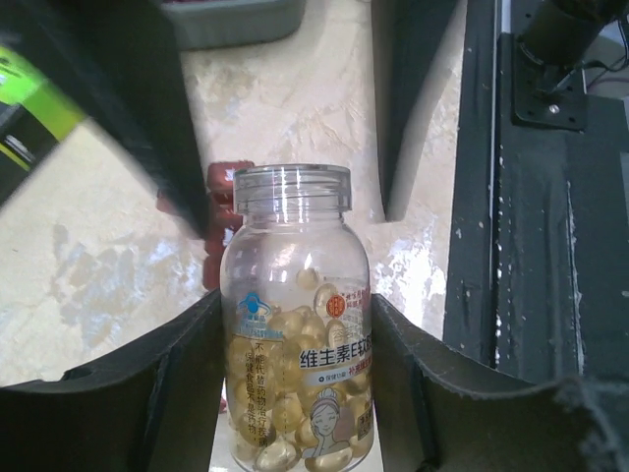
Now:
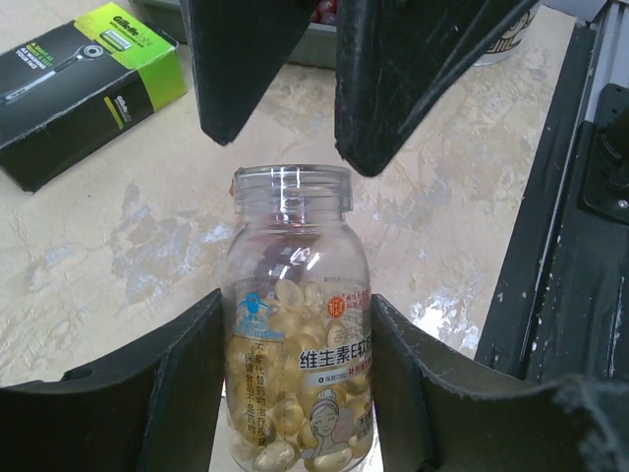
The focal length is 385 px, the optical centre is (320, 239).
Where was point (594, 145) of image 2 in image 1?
[515, 56]
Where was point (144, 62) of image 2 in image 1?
[26, 94]
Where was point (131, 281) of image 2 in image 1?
[85, 325]
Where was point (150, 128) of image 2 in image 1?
[60, 160]
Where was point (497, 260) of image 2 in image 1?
[447, 198]
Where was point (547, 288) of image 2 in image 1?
[500, 213]
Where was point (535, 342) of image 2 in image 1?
[499, 269]
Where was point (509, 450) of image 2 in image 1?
on the gripper
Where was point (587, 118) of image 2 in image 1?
[503, 29]
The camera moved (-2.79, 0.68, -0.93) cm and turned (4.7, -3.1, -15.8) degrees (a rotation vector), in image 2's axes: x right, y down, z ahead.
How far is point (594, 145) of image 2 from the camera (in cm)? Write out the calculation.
Match in image 1: (515, 56)
Lens distortion: small
With the camera's turn undone = (515, 56) rotated by (-4.7, 3.1, 15.8) degrees = (574, 150)
Parallax in x = 574 - 594 = -20 px
Pixels from centre = 574 - 320 = 254 px
Depth = (focal length * move right - pixels from centre * move ahead) / parallax = (385 * (-2.79) - 254 * (-0.93)) / (-20) = (-1074.15 - (-236.22)) / (-20) = -837.93 / (-20) = 41.9 cm
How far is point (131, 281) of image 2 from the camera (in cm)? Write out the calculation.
Match in image 1: (85, 325)
Lens distortion: small
With the camera's turn undone = (85, 325) rotated by (-4.7, 3.1, 15.8) degrees = (91, 291)
Parallax in x = 91 - 131 = -40 px
Pixels from centre = 91 - 320 = -229 px
Depth = (focal length * move right - pixels from centre * move ahead) / parallax = (385 * (-2.79) - (-229) * (-0.93)) / (-40) = (-1074.15 - 212.97) / (-40) = -1287.12 / (-40) = 32.2 cm
